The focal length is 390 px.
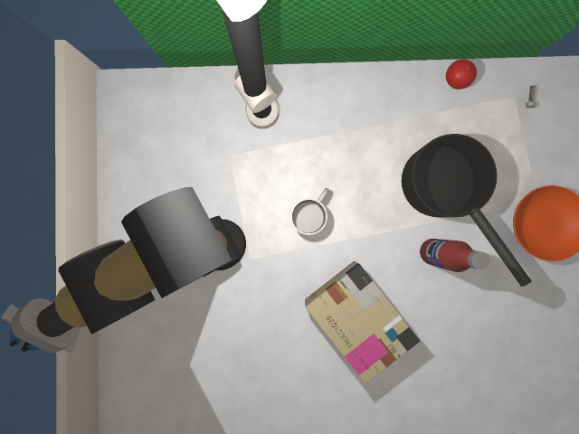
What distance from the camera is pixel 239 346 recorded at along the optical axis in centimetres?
88.0

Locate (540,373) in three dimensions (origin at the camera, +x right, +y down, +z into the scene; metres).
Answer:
(0.558, 0.349, 0.861)

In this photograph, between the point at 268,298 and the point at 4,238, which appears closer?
the point at 268,298

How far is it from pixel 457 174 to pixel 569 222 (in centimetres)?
26.6

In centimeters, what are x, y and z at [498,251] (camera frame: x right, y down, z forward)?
(41.3, 6.9, 76.7)

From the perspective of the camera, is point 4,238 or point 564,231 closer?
point 564,231

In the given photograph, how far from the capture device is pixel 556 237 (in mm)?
863

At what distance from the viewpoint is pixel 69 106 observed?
31.29 inches

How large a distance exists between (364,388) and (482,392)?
0.864 feet

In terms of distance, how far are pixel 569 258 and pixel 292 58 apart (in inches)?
41.61

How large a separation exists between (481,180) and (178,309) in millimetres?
730

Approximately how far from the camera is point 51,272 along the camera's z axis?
5.177 feet

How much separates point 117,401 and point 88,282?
545 millimetres

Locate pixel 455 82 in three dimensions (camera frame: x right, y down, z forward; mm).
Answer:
(360, -292, 840)

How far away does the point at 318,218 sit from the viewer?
87.8 centimetres

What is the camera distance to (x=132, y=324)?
887 mm

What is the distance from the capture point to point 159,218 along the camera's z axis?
39.9 cm

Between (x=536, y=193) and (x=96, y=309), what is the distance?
2.886 ft

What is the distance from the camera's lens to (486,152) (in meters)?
0.79

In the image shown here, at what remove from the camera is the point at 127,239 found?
0.89 meters
